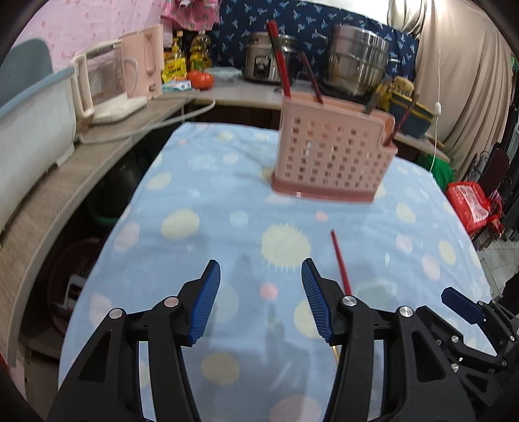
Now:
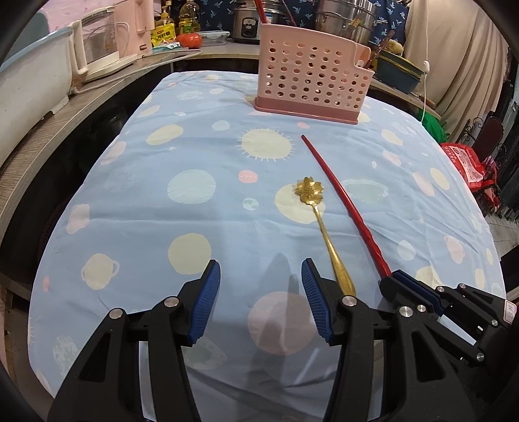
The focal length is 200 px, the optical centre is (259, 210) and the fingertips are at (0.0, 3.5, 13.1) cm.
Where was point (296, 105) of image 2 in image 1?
[315, 189]
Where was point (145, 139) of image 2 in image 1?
[159, 226]
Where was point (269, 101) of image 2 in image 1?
[287, 184]
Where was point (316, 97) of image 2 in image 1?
[336, 180]
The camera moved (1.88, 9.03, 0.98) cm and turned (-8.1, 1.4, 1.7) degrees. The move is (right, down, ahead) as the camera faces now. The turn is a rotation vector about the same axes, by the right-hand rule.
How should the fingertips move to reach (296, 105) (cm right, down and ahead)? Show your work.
Same point in image 1: (315, 189)
Lens distortion: too large to triangulate
Depth ≈ 28.5 cm
Right of the camera ≈ 5.9 cm
Down from the camera ≈ -16.7 cm
Offset = (right, down, depth) - fingertips = (5.9, -16.7, 28.5) - (0.0, 3.5, 13.1) = (5.9, -20.2, 15.4) cm
Is that point where the fingertips would close? no
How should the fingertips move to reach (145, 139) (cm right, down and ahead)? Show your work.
Same point in image 1: (159, 226)
Lens distortion: too large to triangulate
Depth ≈ 23.3 cm
Right of the camera ≈ -16.0 cm
Down from the camera ≈ -9.9 cm
Offset = (right, down, depth) - fingertips = (-16.0, -9.9, 23.3) - (0.0, 3.5, 13.1) = (-16.0, -13.4, 10.2) cm
Is that point where the fingertips would close? no
